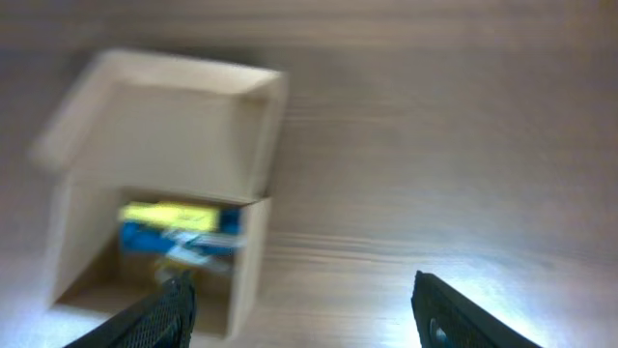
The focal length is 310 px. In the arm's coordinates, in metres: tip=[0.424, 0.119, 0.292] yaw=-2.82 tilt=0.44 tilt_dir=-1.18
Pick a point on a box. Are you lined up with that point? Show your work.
Box: at (161, 131)
Spot straight below the gripper: (314, 204)
Offset right in the picture ≈ -0.161 m
Offset up in the picture ≈ 0.080 m
Picture right, in the arm's axes = (cos(yaw), sin(yaw)) = (cos(-2.82), sin(-2.82)) = (-0.949, -0.316)
Picture up, in the arm's axes = (-sin(yaw), cos(yaw)) = (0.316, -0.949)
Move = offset right · picture right + offset up · picture up = -0.161 · (-0.949, -0.316) + 0.080 · (0.316, -0.949) = (0.178, -0.025) m
Target = tip + move = (0.424, 0.119) + (0.178, -0.025) = (0.602, 0.094) m
Length of the move = √(0.178² + (-0.025)²) = 0.180 m
Lined up (within 0.02 m)? 0.180 ≥ 0.02, so no
